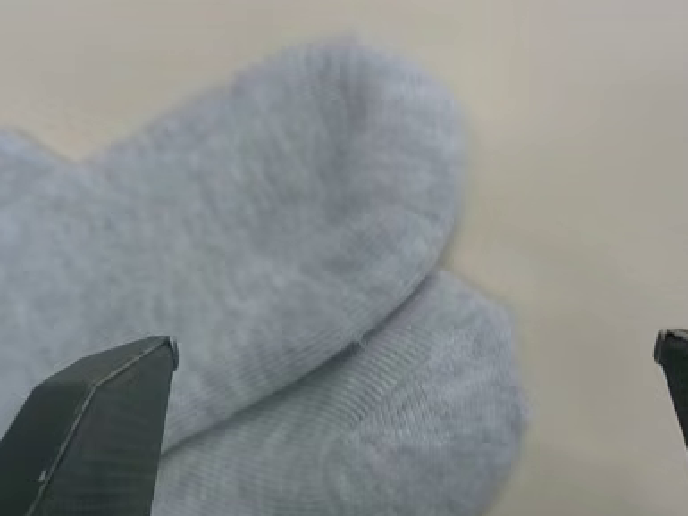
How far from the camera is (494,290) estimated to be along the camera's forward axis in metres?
0.14

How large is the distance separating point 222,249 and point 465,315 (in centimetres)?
5.7

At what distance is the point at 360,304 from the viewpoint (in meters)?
0.14

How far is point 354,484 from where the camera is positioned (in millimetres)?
125

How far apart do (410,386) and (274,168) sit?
6.1 cm

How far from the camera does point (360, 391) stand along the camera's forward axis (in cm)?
13.5

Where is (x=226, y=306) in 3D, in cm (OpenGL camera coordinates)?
(-2.6, -1.1, -15.2)

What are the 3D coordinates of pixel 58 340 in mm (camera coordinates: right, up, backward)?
(-69, -20, -167)

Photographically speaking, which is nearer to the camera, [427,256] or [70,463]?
[70,463]

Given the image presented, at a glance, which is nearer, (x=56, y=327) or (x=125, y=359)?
(x=125, y=359)

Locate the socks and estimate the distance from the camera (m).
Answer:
(233, 318), 0.149 m

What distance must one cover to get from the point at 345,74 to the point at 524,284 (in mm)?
67

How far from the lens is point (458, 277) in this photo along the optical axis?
5.53 inches

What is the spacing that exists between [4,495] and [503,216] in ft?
0.35

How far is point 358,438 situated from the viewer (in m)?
0.13

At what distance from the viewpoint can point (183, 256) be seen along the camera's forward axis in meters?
0.16

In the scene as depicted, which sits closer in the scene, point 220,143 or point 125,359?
point 125,359

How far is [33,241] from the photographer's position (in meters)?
0.18
